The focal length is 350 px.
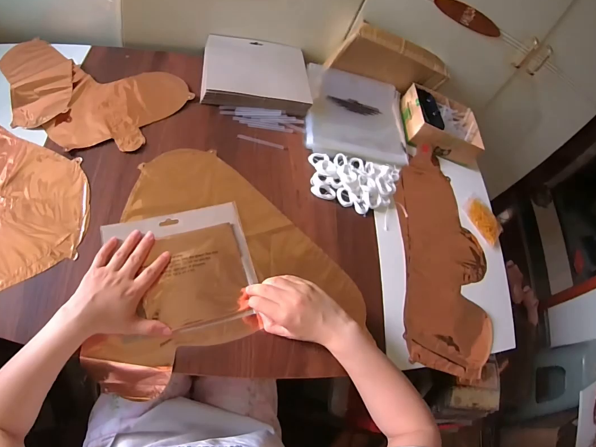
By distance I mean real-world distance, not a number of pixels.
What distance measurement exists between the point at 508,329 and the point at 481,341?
0.100m

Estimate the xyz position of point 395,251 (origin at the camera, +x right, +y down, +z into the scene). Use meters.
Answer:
(0.167, 0.049, 0.575)

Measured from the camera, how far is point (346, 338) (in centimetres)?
40.8

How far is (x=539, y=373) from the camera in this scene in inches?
57.60

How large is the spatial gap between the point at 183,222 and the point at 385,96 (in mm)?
505

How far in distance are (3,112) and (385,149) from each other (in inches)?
28.67

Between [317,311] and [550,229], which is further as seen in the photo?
[550,229]

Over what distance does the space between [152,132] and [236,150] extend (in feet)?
0.461

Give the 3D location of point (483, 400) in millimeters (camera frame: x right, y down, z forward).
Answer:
(492, 455, 711)

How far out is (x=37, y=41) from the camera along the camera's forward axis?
19.89 inches

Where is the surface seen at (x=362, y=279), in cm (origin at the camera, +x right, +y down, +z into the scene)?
(10.1, 8.8, 53.2)

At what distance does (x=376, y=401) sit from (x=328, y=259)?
0.730ft

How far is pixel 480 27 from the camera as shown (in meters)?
0.585

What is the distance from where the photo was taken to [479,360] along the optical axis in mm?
549

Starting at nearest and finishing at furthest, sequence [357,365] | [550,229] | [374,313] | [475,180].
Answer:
[357,365] → [374,313] → [475,180] → [550,229]

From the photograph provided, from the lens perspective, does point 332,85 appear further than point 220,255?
Yes

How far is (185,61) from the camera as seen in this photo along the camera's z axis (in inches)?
23.48

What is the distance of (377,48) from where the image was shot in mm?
604

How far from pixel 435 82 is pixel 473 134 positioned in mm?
150

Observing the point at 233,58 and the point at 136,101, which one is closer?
the point at 136,101

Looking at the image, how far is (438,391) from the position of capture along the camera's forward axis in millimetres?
683

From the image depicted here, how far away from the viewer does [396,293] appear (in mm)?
544

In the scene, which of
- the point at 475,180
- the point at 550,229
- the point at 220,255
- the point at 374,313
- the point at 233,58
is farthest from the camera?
the point at 550,229
